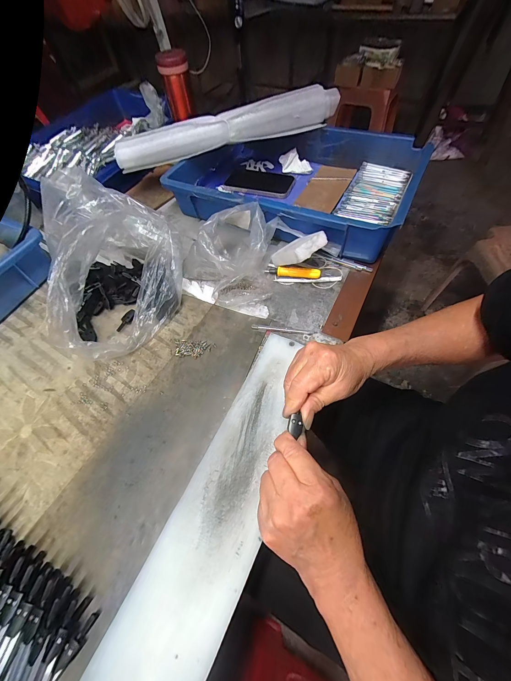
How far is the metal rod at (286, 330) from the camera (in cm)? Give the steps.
Edge pixels: (251, 327), (313, 333)
Physical size: about 9.1 cm
Size in pixels = sqrt((313 - 251)^2 + (333 - 327)^2) = 62 px
Focal length: about 270 px
Distance = focal length * physical size / size in pixels = 270 * 9.1 / 62 = 39.6 cm
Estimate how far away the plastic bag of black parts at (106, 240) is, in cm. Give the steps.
Edge pixels: (83, 170), (83, 357)
Physical size: about 28.4 cm
Size in pixels = 357 - 170 = 187 px
Distance = focal length * physical size / size in pixels = 270 * 28.4 / 187 = 41.0 cm
